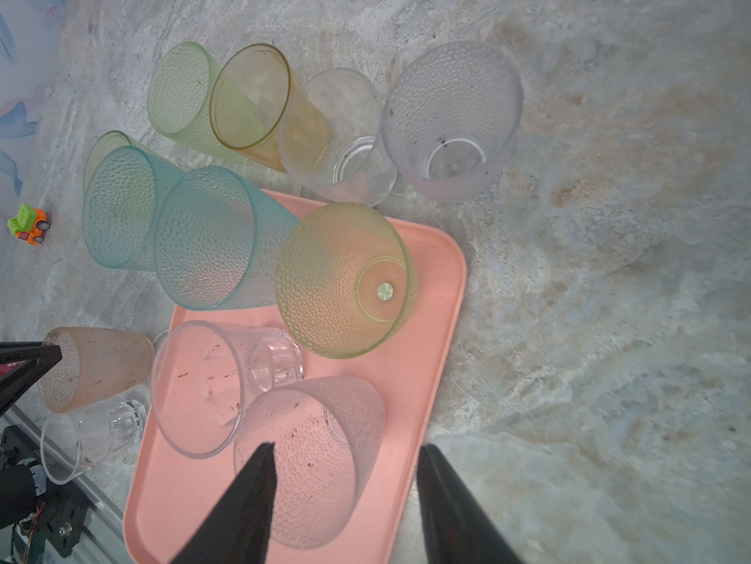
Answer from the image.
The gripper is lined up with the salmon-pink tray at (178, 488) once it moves 0.172 metres left and 0.239 metres down.
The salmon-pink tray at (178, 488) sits 0.328 metres from the camera.
